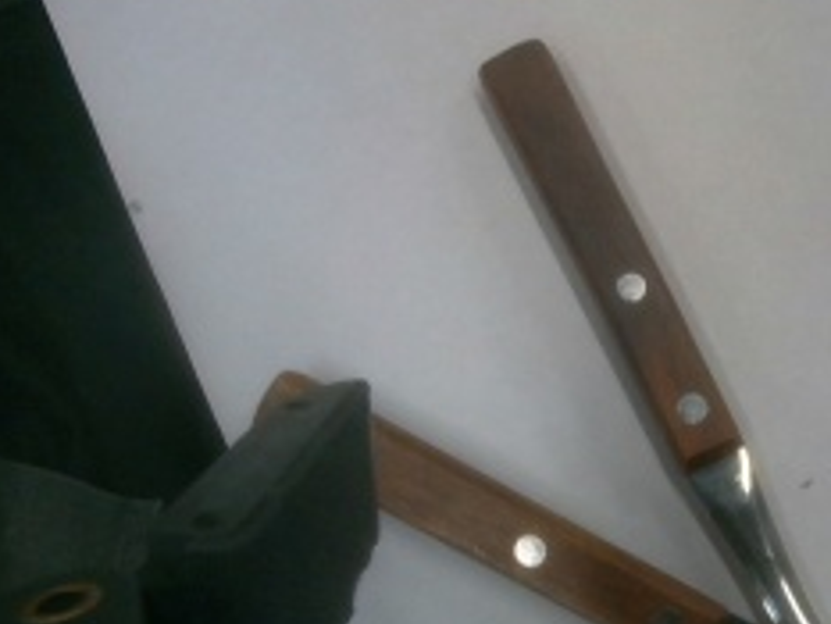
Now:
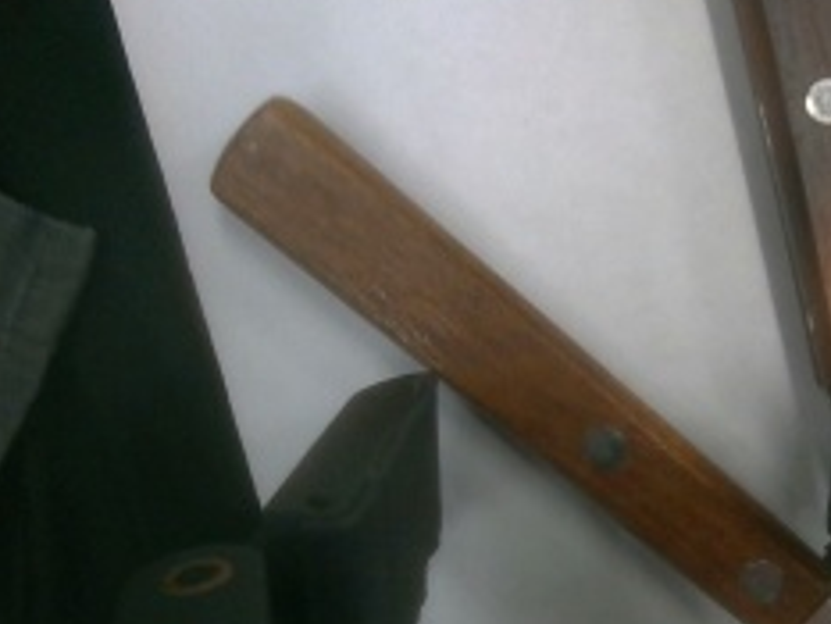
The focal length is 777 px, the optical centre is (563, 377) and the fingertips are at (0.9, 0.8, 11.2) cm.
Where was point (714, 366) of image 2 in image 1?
[611, 480]
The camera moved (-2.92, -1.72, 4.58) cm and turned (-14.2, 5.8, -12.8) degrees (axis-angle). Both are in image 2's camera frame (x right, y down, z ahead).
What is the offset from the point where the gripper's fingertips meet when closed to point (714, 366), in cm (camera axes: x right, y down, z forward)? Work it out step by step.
In image 1: (611, 480)
Lens distortion: small
Without the rotation = (611, 480) rotated by (14.2, -5.8, 12.8) degrees = (530, 287)
Parallax in x = 530 − 714 = -184 px
Pixels from centre = 530 − 563 = -33 px
Depth = (focal length × move right − pixels from centre × move ahead) / parallax = (777 × (-2.92) − (-33) × 4.58) / (-184) = (-2268.84 − (-151.14)) / (-184) = -2117.7 / (-184) = 11.5 cm
Right of the camera = (x − centre x) × depth / focal length = (714 − 563) × 11.5 / 777 = 2.2 cm
Down from the camera = (y − centre y) × depth / focal length = (366 − 377) × 11.5 / 777 = -0.2 cm
Offset = (right, down, depth) − fingertips = (2.2, -0.2, 11.5) − (0.9, 0.8, 11.2) = (1.3, -1.0, 0.3) cm
Between the fingers? maybe
